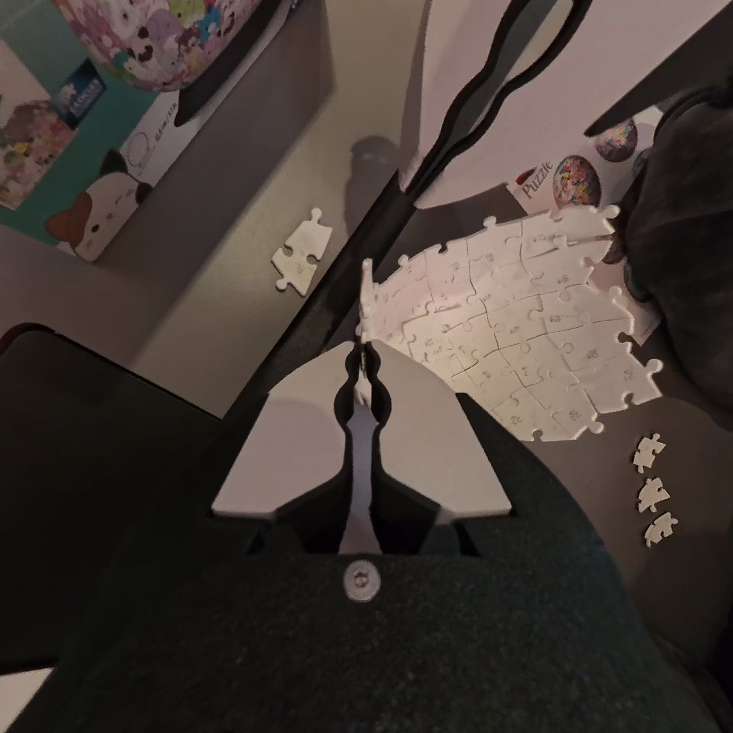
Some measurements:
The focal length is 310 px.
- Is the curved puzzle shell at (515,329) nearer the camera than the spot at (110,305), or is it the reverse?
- The spot at (110,305), I think.
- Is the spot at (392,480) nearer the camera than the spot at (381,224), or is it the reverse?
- The spot at (392,480), I think.
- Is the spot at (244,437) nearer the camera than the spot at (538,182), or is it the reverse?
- The spot at (244,437), I think.
